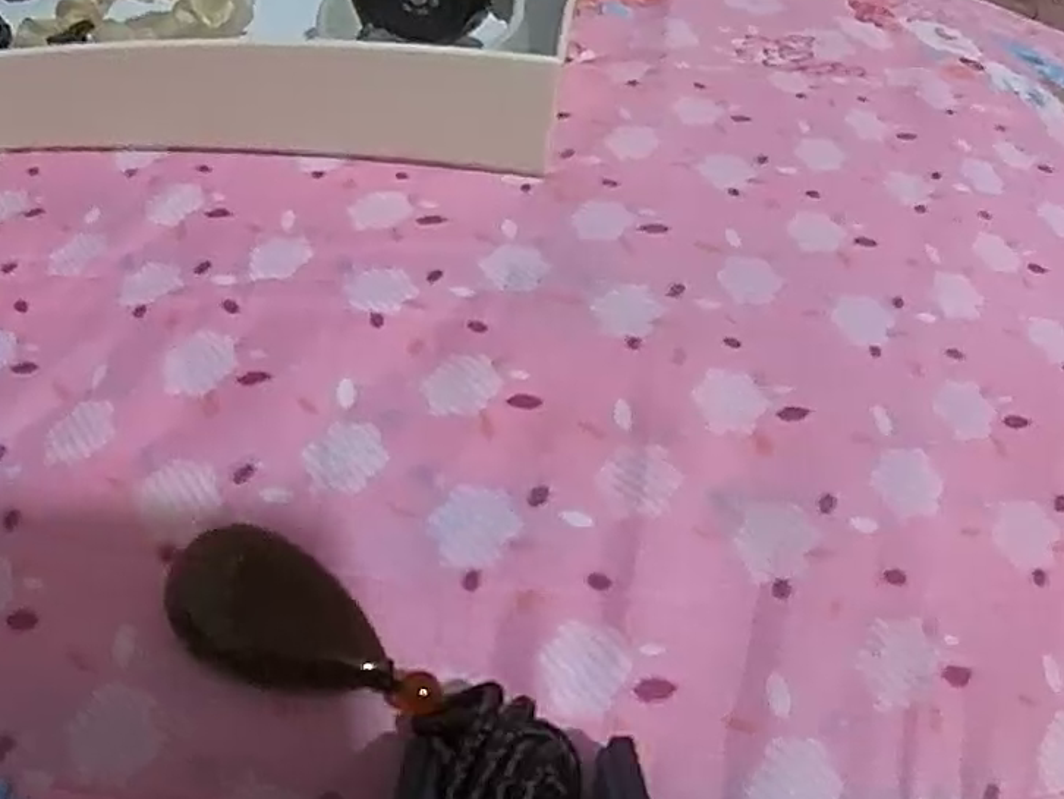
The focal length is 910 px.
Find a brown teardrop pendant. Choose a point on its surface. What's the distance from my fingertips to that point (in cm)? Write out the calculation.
Where the fingertips would meet: at (521, 778), depth ~ 12.9 cm
Brown teardrop pendant: at (266, 613), depth ~ 13.6 cm
Ahead = object depth - fingertip depth = 13.6 - 12.9 = 0.7 cm
Right of the fingertips ~ -3.9 cm
Down from the fingertips ~ -2.4 cm
Distance = sqrt(ahead**2 + right**2 + down**2) = sqrt(0.7**2 + (-3.9)**2 + (-2.4)**2) = 4.6 cm
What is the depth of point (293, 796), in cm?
12.2
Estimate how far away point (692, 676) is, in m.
0.14
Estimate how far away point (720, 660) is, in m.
0.14
